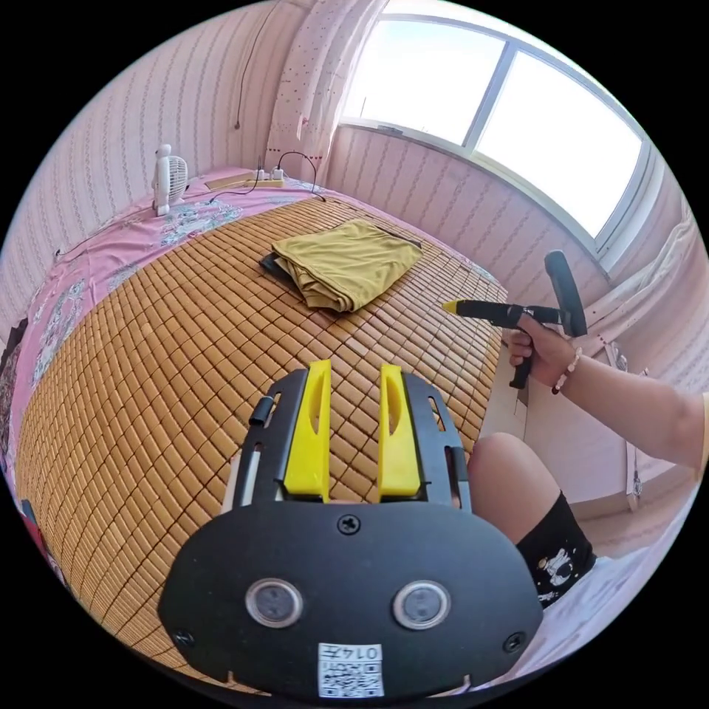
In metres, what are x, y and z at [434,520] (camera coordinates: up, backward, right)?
(-0.044, -0.045, 0.021)

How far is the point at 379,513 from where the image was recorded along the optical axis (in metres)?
0.048

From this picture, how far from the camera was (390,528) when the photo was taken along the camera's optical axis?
0.044m

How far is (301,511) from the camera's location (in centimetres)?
4.8

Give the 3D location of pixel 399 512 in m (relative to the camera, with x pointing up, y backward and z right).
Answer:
(-0.042, -0.048, 0.012)

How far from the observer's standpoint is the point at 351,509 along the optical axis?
0.049m

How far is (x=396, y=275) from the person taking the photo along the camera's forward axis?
452 millimetres

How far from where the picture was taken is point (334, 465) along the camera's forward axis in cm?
23.2

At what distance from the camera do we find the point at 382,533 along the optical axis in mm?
43

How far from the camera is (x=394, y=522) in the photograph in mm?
46

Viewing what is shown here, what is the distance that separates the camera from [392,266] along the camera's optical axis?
453 mm
